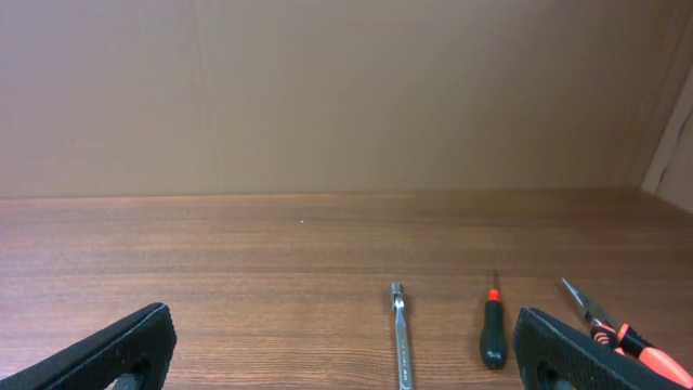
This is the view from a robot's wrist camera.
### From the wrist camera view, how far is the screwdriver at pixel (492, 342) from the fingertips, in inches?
10.4 in

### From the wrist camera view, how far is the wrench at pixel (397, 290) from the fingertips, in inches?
11.4 in

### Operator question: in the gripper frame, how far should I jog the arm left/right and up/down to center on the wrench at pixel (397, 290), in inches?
2.2 in right / 6.9 in down

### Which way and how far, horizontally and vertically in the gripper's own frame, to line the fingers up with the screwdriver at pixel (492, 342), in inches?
5.1 in right / 6.8 in down

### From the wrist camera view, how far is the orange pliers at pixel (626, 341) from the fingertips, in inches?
13.6 in

